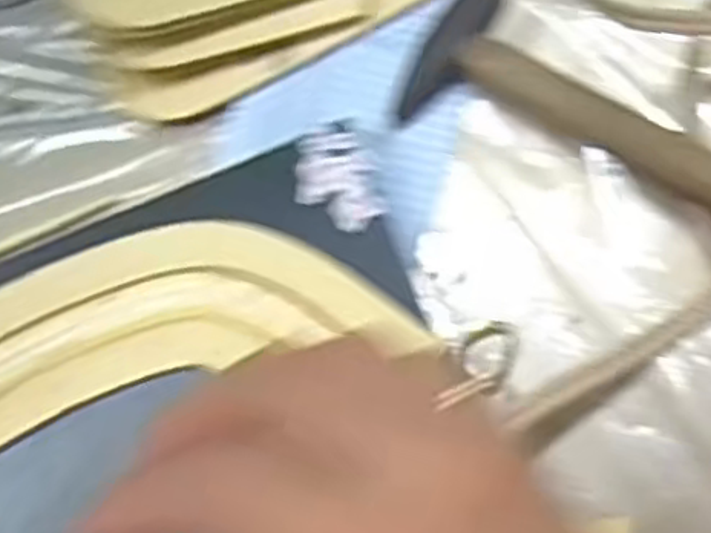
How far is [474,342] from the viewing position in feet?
1.328

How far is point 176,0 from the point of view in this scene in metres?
0.454

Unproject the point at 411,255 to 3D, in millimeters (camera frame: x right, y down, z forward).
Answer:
(24, -5, 414)

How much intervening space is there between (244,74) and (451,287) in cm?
14.0

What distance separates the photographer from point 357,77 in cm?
44.4

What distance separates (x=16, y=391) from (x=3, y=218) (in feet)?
0.285

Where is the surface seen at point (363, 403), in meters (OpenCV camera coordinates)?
(0.002, 0.028, 0.205)

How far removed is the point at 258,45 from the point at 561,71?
14.0 centimetres

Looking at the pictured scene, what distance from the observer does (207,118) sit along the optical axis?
0.462 meters

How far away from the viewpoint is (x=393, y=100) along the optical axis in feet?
1.422

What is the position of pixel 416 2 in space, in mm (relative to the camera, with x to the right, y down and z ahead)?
(28, -124, 452)

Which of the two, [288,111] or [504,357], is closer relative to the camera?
[504,357]

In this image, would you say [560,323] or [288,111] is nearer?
[560,323]

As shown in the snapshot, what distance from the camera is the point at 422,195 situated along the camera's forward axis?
421 millimetres

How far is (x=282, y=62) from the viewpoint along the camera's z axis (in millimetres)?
456

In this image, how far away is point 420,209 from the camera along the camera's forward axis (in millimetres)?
419

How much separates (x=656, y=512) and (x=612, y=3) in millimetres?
217

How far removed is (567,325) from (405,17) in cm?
16.2

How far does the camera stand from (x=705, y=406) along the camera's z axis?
38.3 cm
